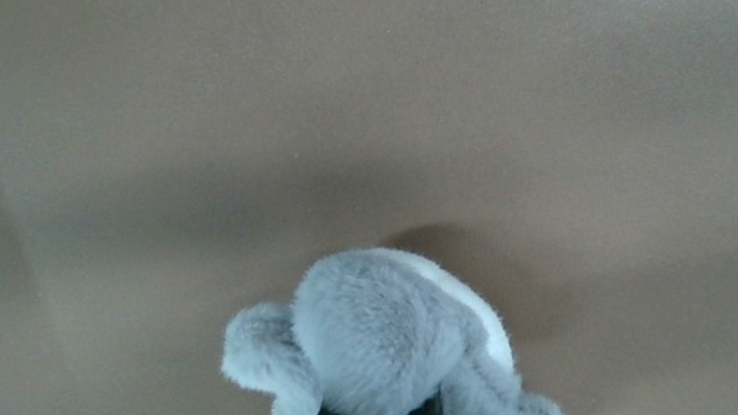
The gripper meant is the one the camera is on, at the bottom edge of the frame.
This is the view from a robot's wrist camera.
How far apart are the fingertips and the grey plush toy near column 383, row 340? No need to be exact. 5 centimetres
